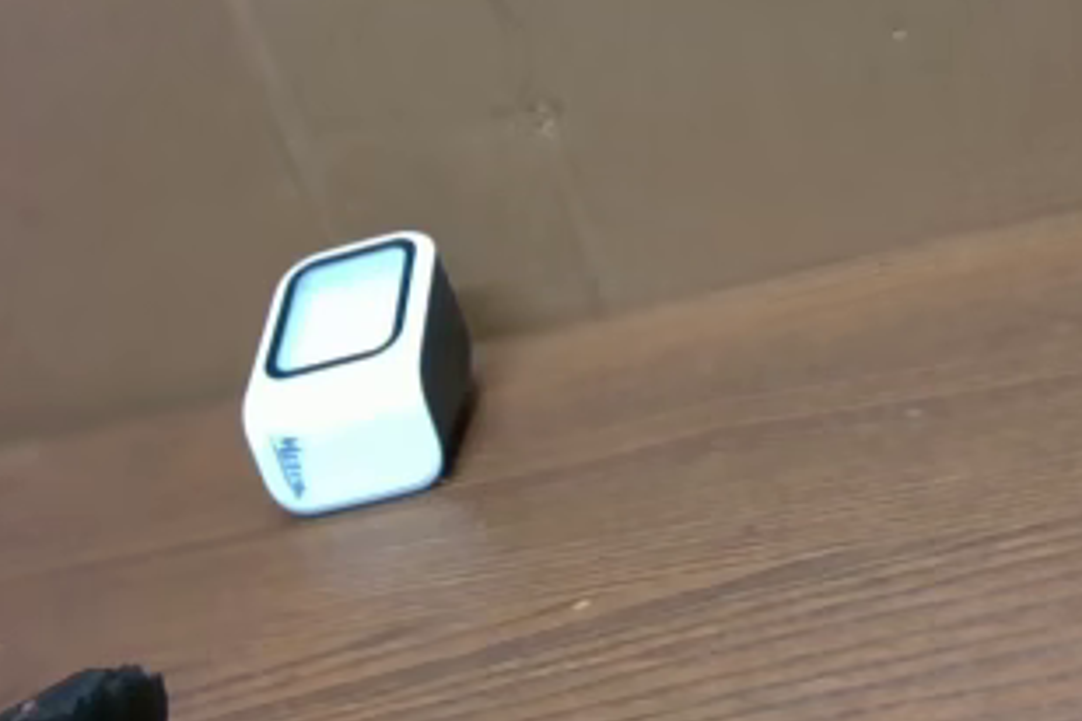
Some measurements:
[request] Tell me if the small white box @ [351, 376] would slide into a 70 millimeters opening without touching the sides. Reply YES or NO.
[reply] NO.
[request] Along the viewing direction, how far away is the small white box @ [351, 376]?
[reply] It's 0.526 meters away.
